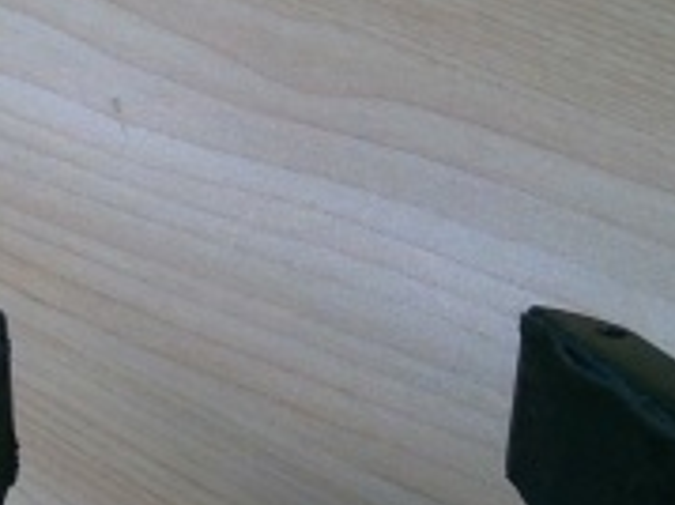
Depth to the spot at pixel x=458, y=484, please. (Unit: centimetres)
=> The camera is 15.7 cm from the spot at pixel x=458, y=484.
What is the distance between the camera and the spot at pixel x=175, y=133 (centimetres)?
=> Maybe 18.1 cm.
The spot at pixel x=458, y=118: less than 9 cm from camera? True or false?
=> false
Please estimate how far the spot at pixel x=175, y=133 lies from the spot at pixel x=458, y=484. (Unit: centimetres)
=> roughly 9.4 cm
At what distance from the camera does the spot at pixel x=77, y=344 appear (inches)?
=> Estimated at 6.3 in.
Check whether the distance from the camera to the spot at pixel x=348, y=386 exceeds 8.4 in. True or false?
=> false
